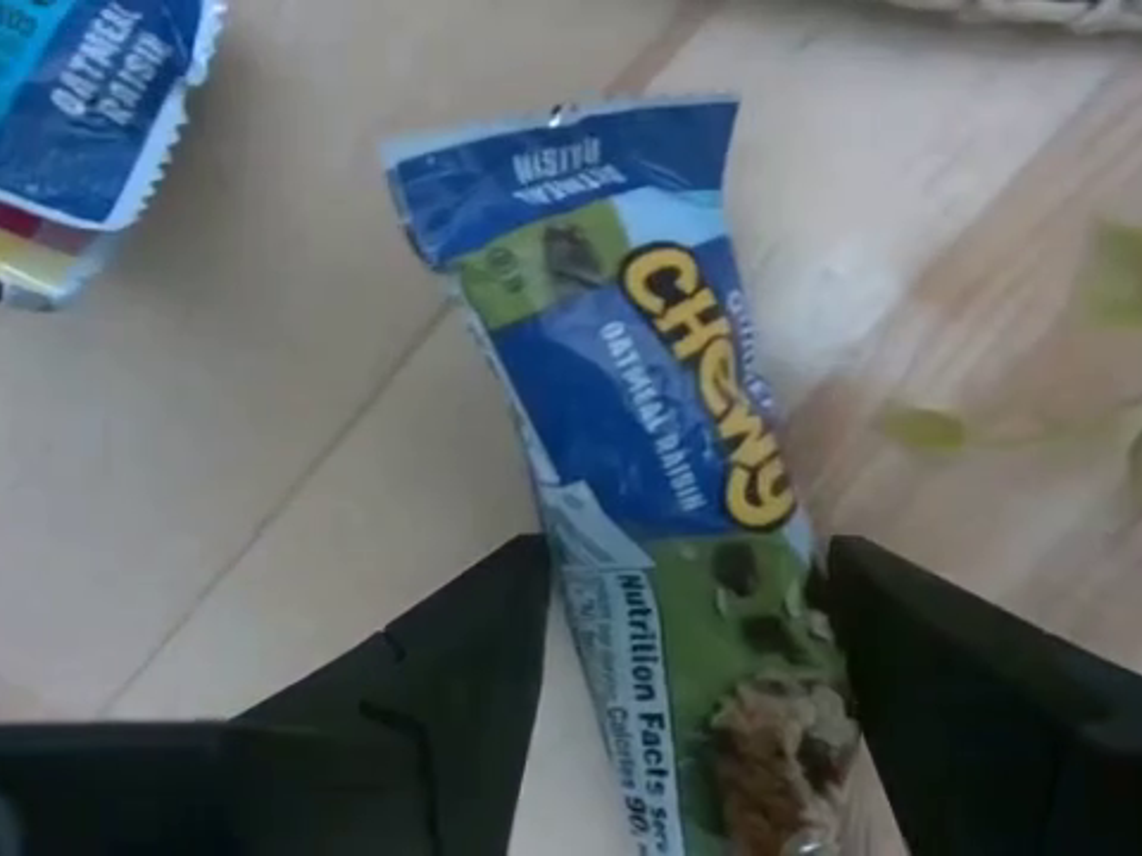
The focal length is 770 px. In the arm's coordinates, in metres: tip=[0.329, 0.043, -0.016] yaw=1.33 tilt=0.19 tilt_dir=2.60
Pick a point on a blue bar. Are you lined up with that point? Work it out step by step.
Blue bar: at (662, 476)
Spot straight below the gripper: (690, 562)
Gap right in the image ≈ -0.006 m
Gap up in the image ≈ 0.017 m
Image right, in the arm's axes = (cos(yaw), sin(yaw)) = (cos(1.33), sin(1.33)) = (0.238, 0.971)
Image up, in the arm's axes = (-sin(yaw), cos(yaw)) = (-0.971, 0.238)
Move = gap right × image right + gap up × image up = -0.006 × (0.238, 0.971) + 0.017 × (-0.971, 0.238) = (-0.018, -0.002) m
New position = tip + move = (0.329, 0.043) + (-0.018, -0.002) = (0.311, 0.041) m
Distance to move = √((-0.018)² + (-0.002)²) = 0.018 m
Lined up (within 0.02 m)? 0.018 < 0.02, so yes
